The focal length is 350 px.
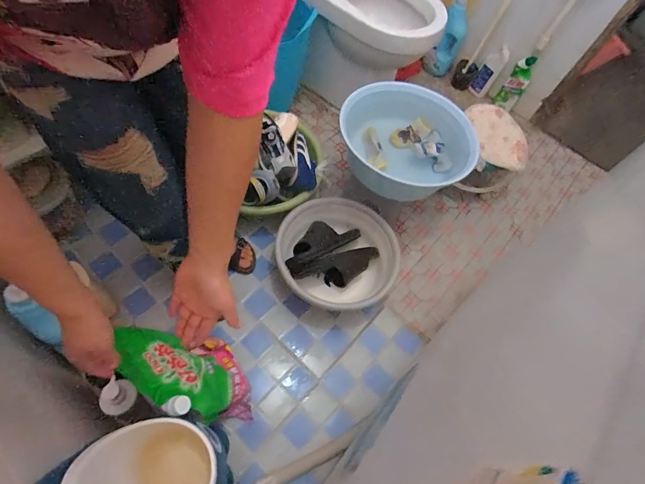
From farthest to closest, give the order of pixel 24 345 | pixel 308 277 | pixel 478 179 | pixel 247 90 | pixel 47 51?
pixel 478 179
pixel 308 277
pixel 24 345
pixel 47 51
pixel 247 90

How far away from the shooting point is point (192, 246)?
0.425 meters

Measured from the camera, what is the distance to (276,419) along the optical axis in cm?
88.1

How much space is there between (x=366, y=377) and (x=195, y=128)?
32.55 inches

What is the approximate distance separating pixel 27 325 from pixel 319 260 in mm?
708

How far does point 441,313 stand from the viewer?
1.146 m

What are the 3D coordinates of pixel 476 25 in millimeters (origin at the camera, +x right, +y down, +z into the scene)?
(649, -911, 1484)

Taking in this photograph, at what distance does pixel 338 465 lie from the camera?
0.812 metres

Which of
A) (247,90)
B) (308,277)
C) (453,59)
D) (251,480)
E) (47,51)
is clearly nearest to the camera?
(247,90)

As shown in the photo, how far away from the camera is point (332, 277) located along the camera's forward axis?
1.081 meters

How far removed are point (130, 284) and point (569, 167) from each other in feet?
5.636

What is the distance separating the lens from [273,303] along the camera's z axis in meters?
1.047

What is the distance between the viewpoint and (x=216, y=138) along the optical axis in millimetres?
364

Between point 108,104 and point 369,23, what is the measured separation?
121.2 cm

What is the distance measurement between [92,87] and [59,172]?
0.319 meters

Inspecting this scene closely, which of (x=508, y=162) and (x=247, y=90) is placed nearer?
(x=247, y=90)

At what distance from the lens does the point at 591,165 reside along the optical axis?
1.539m

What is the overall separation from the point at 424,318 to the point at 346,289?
0.265m

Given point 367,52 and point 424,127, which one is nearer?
point 424,127

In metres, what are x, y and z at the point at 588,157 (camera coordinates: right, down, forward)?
(1.231, -0.390, 1.627)

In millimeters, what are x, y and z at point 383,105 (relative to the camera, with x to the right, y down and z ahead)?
(191, -428, 1103)

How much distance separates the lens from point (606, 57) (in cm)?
158.4

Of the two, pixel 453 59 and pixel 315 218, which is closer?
pixel 315 218
